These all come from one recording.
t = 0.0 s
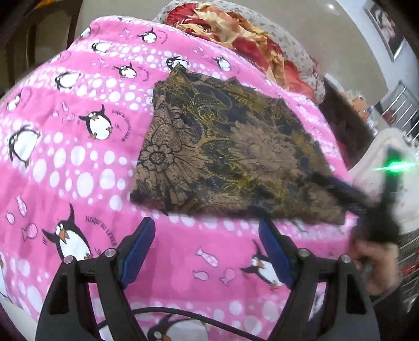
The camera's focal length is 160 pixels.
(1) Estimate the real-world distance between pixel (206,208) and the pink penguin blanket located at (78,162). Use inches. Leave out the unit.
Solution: 5.4
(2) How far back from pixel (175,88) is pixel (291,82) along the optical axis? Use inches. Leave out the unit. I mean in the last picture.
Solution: 22.7
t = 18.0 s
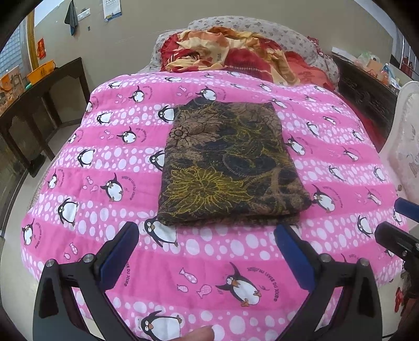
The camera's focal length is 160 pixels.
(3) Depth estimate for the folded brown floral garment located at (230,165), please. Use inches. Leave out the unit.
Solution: 9.6
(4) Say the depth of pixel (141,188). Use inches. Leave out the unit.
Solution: 10.0
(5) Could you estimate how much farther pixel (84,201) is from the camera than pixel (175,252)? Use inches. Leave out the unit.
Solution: 1.3
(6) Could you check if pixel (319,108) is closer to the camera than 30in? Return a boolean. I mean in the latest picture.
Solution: true
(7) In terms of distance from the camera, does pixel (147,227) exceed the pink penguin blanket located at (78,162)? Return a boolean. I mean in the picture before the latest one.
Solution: false
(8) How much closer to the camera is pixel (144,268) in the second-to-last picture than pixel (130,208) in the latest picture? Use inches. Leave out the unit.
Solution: 4.8
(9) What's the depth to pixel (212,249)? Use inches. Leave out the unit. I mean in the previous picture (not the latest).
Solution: 5.6
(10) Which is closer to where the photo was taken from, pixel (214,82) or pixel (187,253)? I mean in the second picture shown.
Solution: pixel (187,253)
